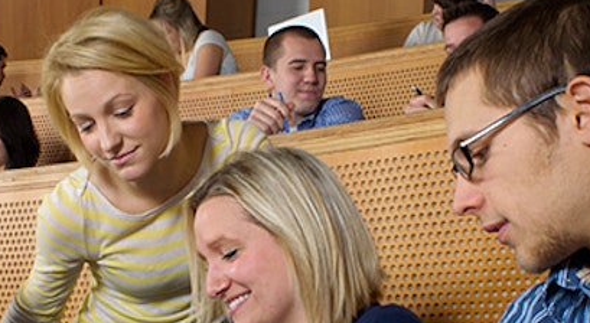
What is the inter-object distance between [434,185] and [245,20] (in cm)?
561

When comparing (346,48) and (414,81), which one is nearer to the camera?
(414,81)

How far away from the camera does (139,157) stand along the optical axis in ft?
5.78

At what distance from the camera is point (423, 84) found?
13.2ft

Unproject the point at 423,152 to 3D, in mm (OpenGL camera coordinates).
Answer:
(208, 15, -1767)

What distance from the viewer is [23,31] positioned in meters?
7.33

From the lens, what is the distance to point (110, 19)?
5.89 ft

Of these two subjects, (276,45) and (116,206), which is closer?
(116,206)

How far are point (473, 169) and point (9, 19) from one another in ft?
21.9

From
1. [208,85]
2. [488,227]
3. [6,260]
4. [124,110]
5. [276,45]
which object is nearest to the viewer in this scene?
[488,227]

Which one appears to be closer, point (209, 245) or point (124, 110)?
point (209, 245)

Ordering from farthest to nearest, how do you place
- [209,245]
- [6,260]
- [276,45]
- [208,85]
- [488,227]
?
[208,85] > [276,45] > [6,260] > [209,245] > [488,227]

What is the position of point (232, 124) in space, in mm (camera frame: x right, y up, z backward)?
(-109, 65, -1917)

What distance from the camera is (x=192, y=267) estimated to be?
1.70 metres

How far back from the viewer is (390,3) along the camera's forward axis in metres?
6.59

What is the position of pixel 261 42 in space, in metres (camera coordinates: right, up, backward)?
(-0.18, 0.63, -5.78)

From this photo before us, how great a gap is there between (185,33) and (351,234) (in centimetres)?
368

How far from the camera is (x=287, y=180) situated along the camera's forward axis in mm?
1440

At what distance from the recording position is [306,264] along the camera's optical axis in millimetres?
1408

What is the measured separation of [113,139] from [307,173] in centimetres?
44

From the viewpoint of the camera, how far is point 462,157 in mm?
1058

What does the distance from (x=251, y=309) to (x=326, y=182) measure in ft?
0.64

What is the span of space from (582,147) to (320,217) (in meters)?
0.47
